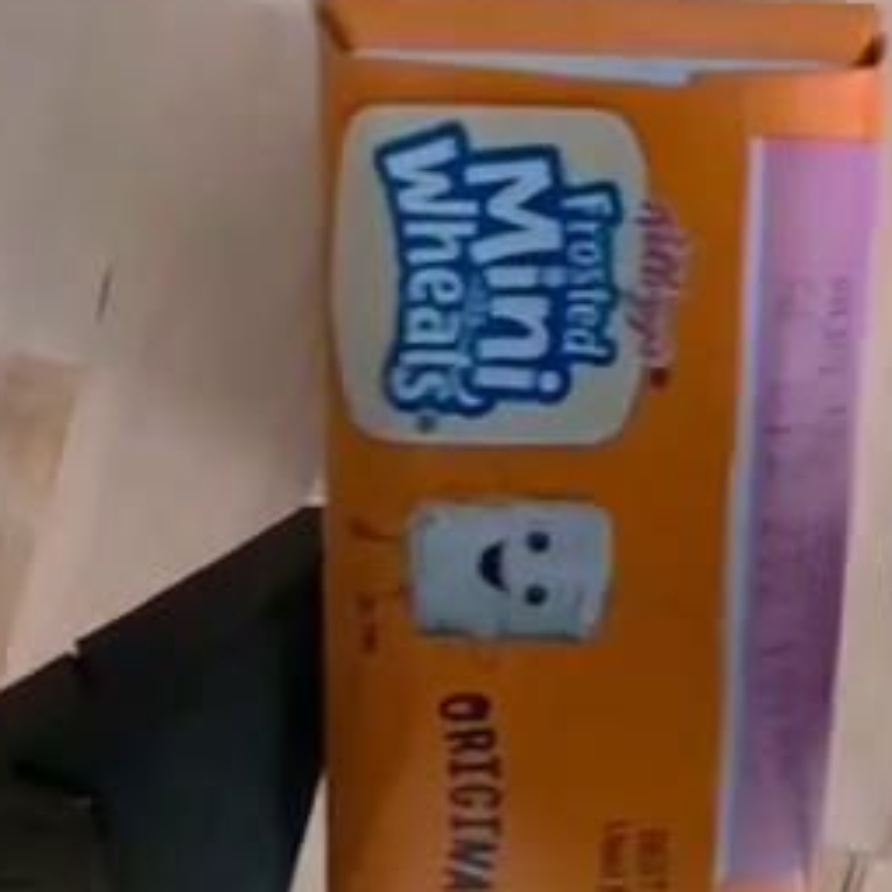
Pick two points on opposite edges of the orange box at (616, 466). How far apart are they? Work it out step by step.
Real span ≈ 3.6 cm
Edge pixels: (327, 466), (848, 466)
Span in pixels = 848 - 327 = 521 px
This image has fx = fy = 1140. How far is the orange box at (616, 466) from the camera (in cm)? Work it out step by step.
Depth = focal length · real span / span in pixels = 1140 · 3.6 / 521 = 7.9 cm
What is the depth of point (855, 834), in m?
0.225
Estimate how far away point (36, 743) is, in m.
0.063
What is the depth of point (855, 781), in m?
0.224
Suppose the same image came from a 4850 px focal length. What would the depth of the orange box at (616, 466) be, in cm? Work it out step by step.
Depth = focal length · real span / span in pixels = 4850 · 3.6 / 521 = 33.5 cm
